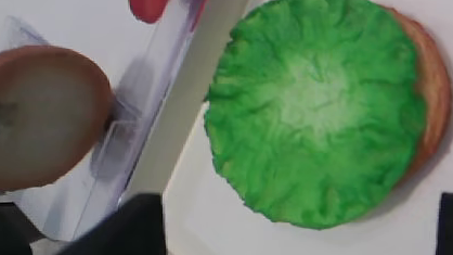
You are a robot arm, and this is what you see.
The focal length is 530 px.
Follow the gripper's pointing line: does it get within 30 millimetres of the bun?
A) Yes
B) No
B
What's the approach distance from the fingertips to the lettuce?
A) 13 millimetres
B) 26 millimetres
C) 52 millimetres
D) 104 millimetres
D
Tell me the sideways distance I'd have to cover to line up with the lettuce.
right 7 millimetres
